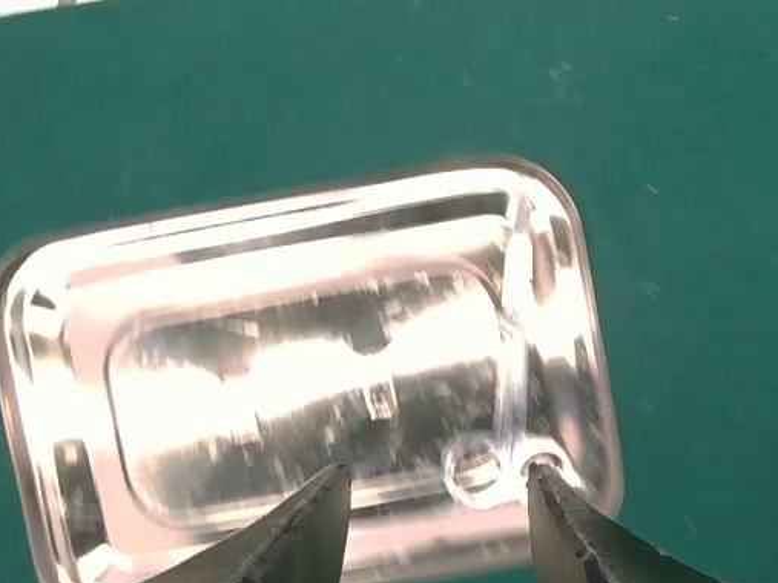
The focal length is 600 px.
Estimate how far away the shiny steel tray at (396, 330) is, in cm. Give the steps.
Real span ≈ 24.8 cm
Opposite edges: (11, 448), (600, 346)
Span in pixels = √((600 − 11)² + (448 − 346)²) = 598 px
Distance from the camera = focal length × real span / span in pixels = 600 × 24.8 / 598 = 24.9 cm
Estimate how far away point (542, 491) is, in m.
0.122
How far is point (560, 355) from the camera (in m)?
0.245
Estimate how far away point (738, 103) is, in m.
0.241
